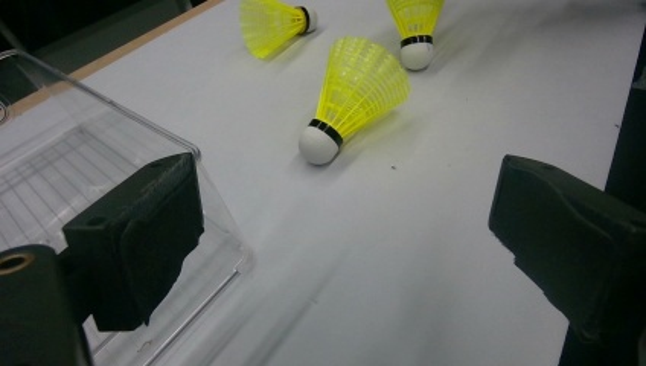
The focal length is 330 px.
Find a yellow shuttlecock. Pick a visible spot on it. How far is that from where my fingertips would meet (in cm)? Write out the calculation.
Where the fingertips would meet: at (337, 168), depth ≈ 10.8 cm
Yellow shuttlecock: at (275, 20), depth ≈ 33.9 cm
Ahead = object depth − fingertip depth = 33.9 − 10.8 = 23.1 cm
Right of the fingertips ≈ -5.4 cm
Down from the fingertips ≈ -16.3 cm
Total distance = √(ahead² + right² + down²) = √(23.1² + (-5.4)² + (-16.3)²) = 28.8 cm
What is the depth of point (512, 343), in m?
0.138
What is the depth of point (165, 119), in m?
0.302
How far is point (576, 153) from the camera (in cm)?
20.1
